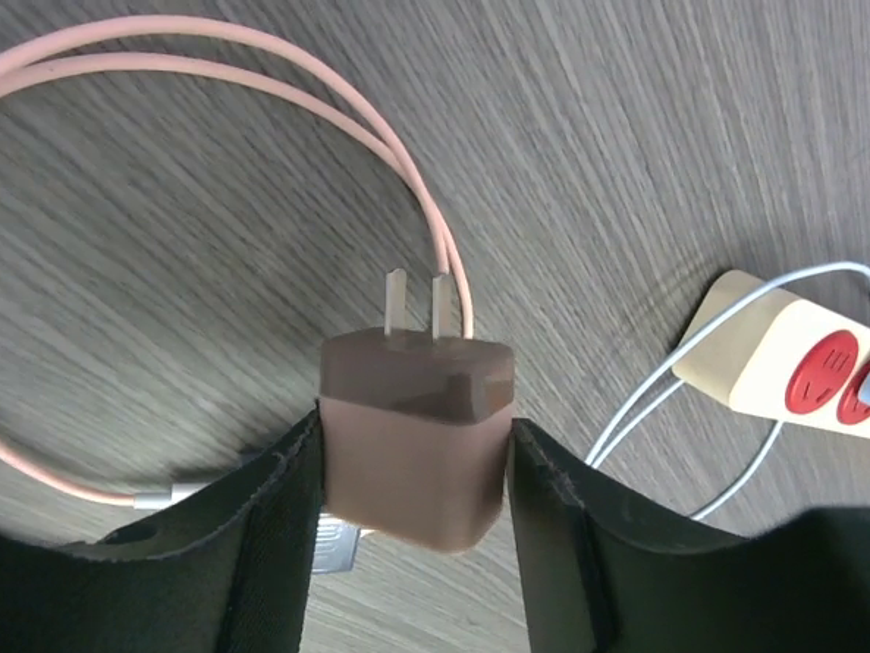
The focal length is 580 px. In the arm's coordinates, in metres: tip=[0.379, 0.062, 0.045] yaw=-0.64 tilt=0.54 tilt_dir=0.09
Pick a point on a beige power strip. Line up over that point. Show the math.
Beige power strip: at (787, 360)
Going straight down, the gripper lands at: (421, 425)
Offset right in the image ≈ 0.142 m
Offset up in the image ≈ -0.013 m (measured parallel to the ground, though from here the point appears above the landing spot)
Image right, in the arm's axes = (cos(yaw), sin(yaw)) = (cos(-0.64), sin(-0.64)) = (0.802, -0.597)
Image up, in the arm's axes = (-sin(yaw), cos(yaw)) = (0.597, 0.802)
Move = offset right * image right + offset up * image up = 0.142 * (0.802, -0.597) + (-0.013) * (0.597, 0.802) = (0.106, -0.095) m
Target = tip + move = (0.379, 0.062) + (0.106, -0.095) = (0.485, -0.033) m
Length of the move = sqrt(0.106^2 + (-0.095)^2) = 0.142 m
Already lined up (within 0.02 m)? 0.142 >= 0.02, so no
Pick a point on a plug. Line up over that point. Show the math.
Plug: at (414, 402)
Going straight down, the gripper lands at: (421, 425)
Offset right in the image ≈ -0.010 m
Offset up in the image ≈ 0.024 m
Image right, in the arm's axes = (cos(yaw), sin(yaw)) = (cos(-0.64), sin(-0.64)) = (0.802, -0.597)
Image up, in the arm's axes = (-sin(yaw), cos(yaw)) = (0.597, 0.802)
Move = offset right * image right + offset up * image up = -0.010 * (0.802, -0.597) + 0.024 * (0.597, 0.802) = (0.006, 0.025) m
Target = tip + move = (0.379, 0.062) + (0.006, 0.025) = (0.385, 0.087) m
Length of the move = sqrt(0.006^2 + 0.025^2) = 0.026 m
Already lined up (within 0.02 m)? 0.026 >= 0.02, so no
